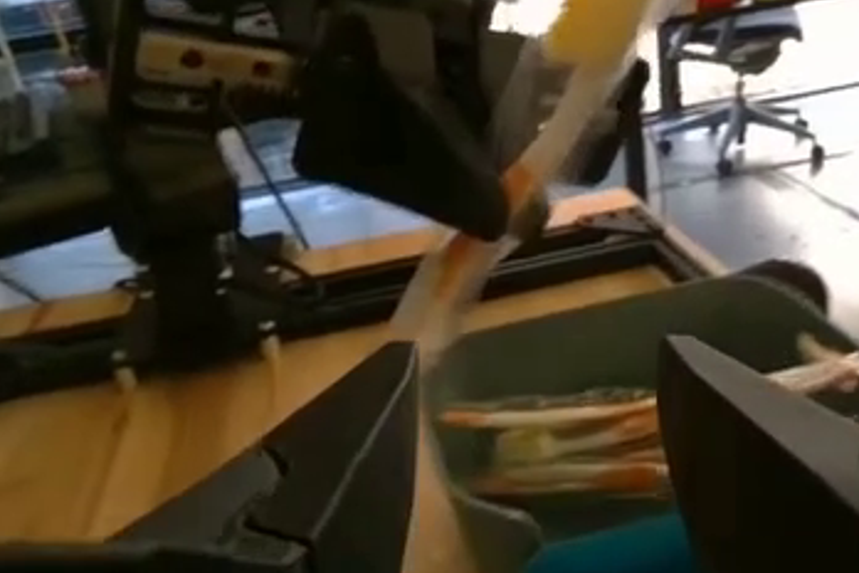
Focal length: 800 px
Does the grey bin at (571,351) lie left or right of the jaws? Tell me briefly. From what I can see, right.
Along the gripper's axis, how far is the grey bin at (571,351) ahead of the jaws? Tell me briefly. Around 28.9 centimeters forward.
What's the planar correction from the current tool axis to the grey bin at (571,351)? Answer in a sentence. It's 4.1 centimeters right and 16.0 centimeters down in the gripper's frame.
